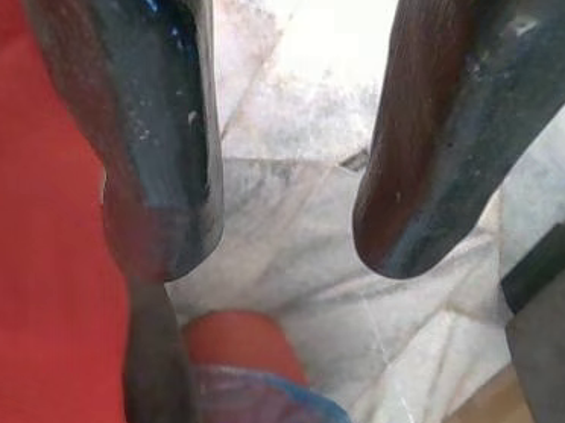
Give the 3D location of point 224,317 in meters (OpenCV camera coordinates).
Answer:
(-0.083, 0.150, 0.834)

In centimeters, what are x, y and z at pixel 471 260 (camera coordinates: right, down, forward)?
(27.0, 7.1, 88.0)

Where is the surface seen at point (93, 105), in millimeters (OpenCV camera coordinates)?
(-19, -11, 60)

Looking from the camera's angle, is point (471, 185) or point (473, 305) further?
point (473, 305)

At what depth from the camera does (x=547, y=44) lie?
0.057 m

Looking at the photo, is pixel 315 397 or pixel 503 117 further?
pixel 315 397

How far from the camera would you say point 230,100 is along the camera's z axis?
691 millimetres

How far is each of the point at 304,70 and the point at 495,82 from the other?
64.0cm

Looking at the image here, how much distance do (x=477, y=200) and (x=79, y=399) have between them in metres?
0.251

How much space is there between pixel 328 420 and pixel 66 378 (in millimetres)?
482

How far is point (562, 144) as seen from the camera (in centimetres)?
80.1

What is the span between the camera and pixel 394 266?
0.309ft

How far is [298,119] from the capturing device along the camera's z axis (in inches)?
28.16

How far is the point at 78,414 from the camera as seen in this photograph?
0.270 metres

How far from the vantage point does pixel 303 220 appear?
0.797m

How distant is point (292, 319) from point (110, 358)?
23.72 inches

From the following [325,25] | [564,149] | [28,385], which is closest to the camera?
[28,385]

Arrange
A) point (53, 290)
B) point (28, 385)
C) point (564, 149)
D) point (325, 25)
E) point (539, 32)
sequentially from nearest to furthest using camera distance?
point (539, 32), point (28, 385), point (53, 290), point (325, 25), point (564, 149)

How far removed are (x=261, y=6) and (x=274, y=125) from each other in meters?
0.135

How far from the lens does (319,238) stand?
2.680 ft

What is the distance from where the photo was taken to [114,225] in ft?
0.276
